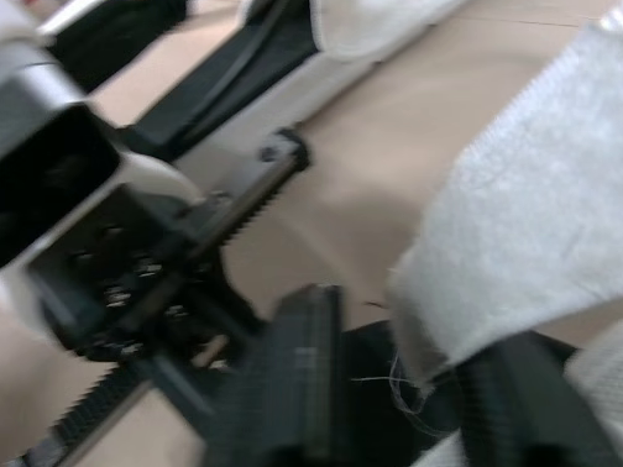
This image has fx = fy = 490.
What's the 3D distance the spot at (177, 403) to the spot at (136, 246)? 40mm
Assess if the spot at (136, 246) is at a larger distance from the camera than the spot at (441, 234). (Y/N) Y
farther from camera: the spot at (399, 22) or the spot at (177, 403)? the spot at (399, 22)
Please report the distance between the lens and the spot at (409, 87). 243mm
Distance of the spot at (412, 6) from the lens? 253mm
